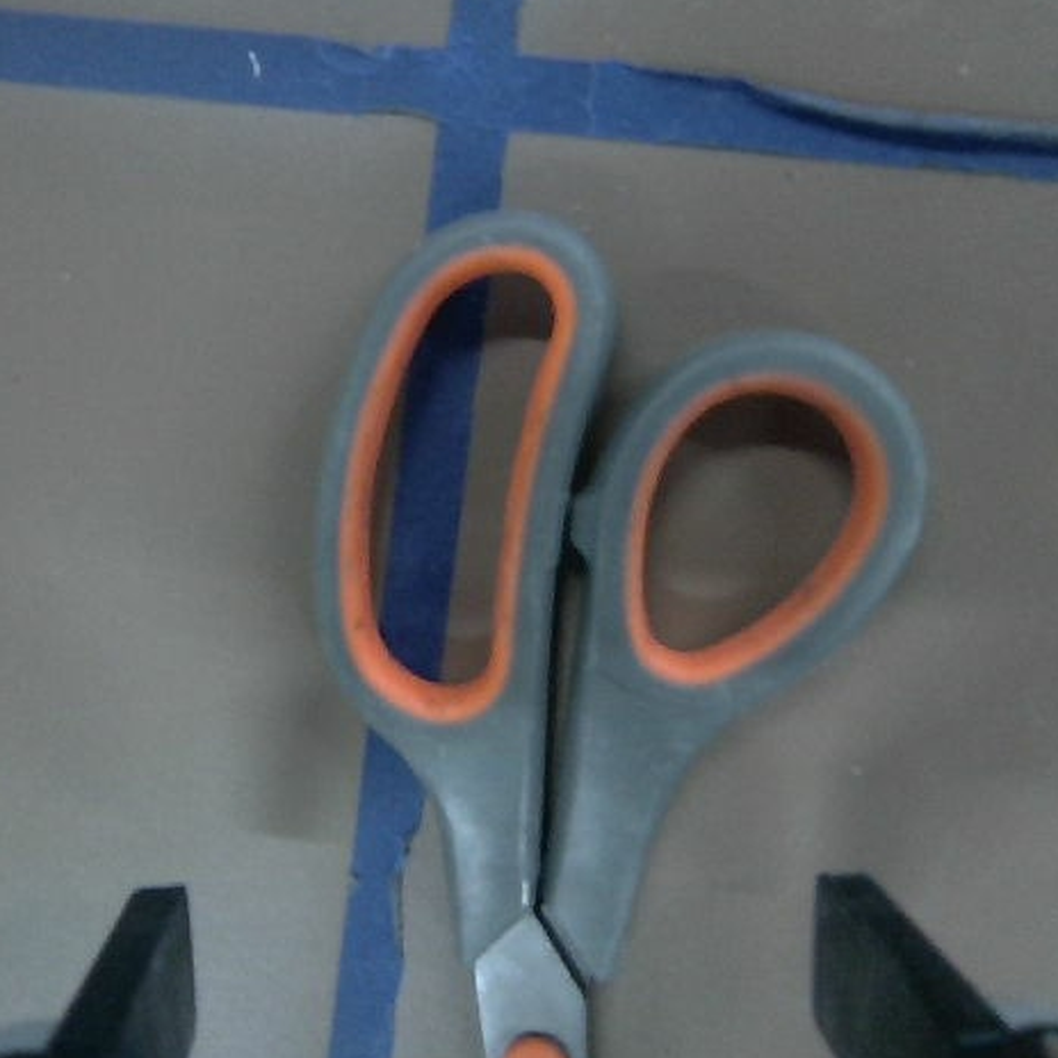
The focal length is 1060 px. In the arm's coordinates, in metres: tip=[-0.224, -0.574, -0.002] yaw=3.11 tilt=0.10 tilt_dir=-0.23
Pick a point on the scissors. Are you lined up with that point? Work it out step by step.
Scissors: at (546, 872)
Going straight down, the gripper lands at: (495, 904)
Offset right in the picture ≈ 0.008 m
Offset up in the picture ≈ 0.009 m
Picture right, in the arm's axes = (cos(yaw), sin(yaw)) = (cos(3.11), sin(3.11)) = (-1.000, 0.032)
Picture up, in the arm's axes = (-sin(yaw), cos(yaw)) = (-0.032, -1.000)
Move = offset right * picture right + offset up * picture up = 0.008 * (-1.000, 0.032) + 0.009 * (-0.032, -1.000) = (-0.008, -0.009) m
New position = tip + move = (-0.224, -0.574) + (-0.008, -0.009) = (-0.232, -0.583) m
Distance to move = sqrt((-0.008)^2 + (-0.009)^2) = 0.012 m
Lined up (within 0.02 m)? 0.012 < 0.02, so yes
